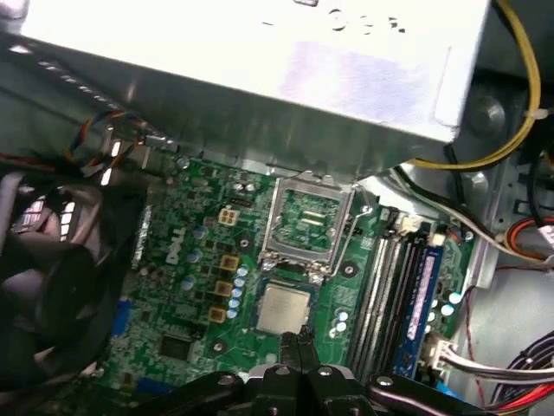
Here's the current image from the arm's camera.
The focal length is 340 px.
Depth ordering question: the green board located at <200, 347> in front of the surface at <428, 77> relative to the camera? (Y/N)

N

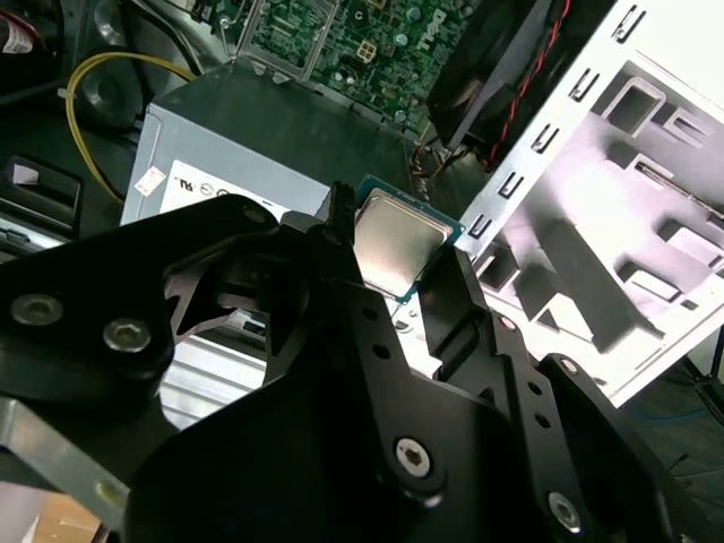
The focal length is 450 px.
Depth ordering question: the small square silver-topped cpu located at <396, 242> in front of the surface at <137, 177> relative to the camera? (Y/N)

Y

